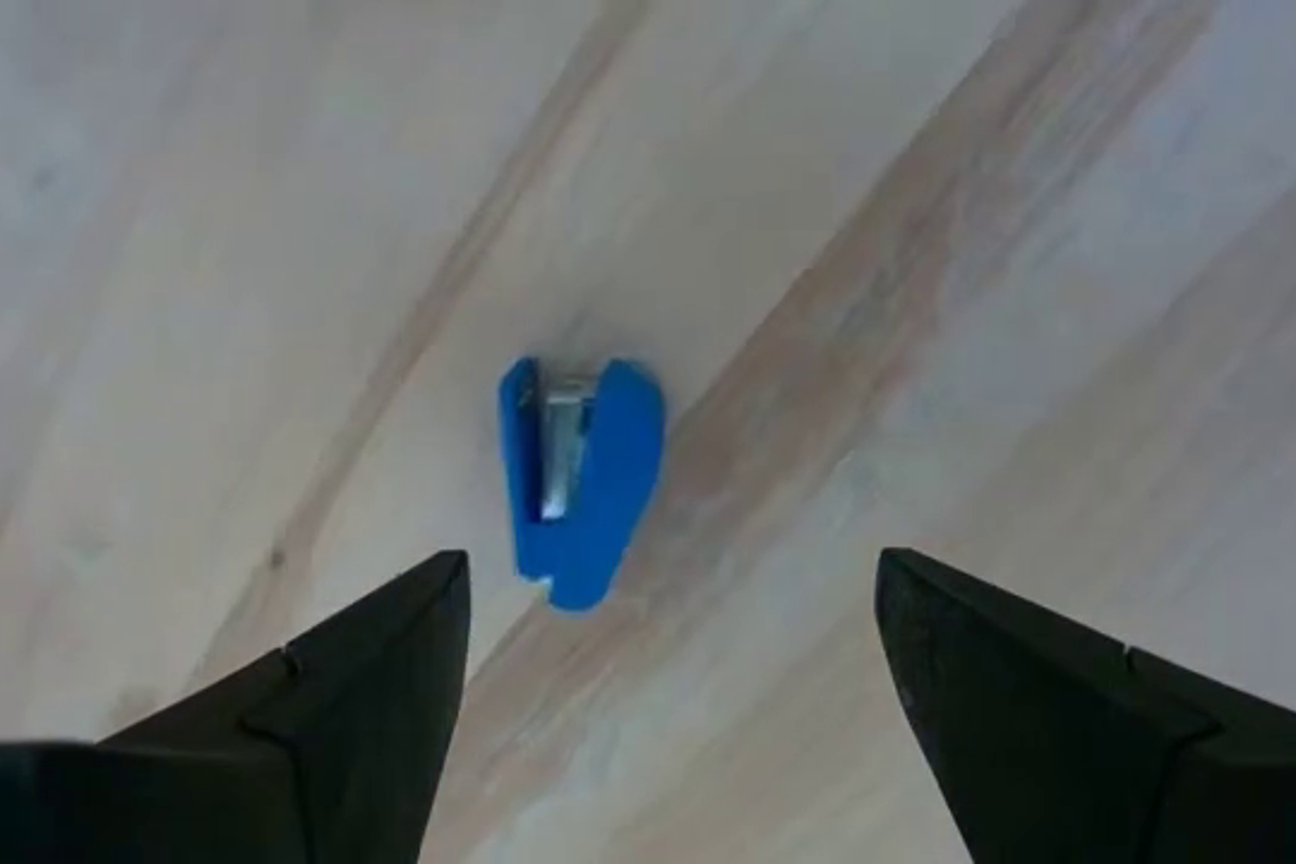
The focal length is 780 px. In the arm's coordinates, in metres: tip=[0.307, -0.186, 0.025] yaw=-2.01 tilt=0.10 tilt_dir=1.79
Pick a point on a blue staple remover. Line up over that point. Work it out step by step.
Blue staple remover: pixel (582, 476)
Where the gripper would land: (670, 466)
Gap right in the image ≈ -0.015 m
Gap up in the image ≈ 0.002 m
Image right, in the arm's axes = (cos(yaw), sin(yaw)) = (cos(-2.01), sin(-2.01)) = (-0.425, -0.905)
Image up, in the arm's axes = (-sin(yaw), cos(yaw)) = (0.905, -0.425)
Move = gap right × image right + gap up × image up = -0.015 × (-0.425, -0.905) + 0.002 × (0.905, -0.425) = (0.008, 0.013) m
Goal = tip + move = (0.307, -0.186) + (0.008, 0.013) = (0.315, -0.173) m
Length of the move = √(0.008² + 0.013²) = 0.015 m
Lined up already (within 0.02 m)? 0.015 < 0.02, so yes
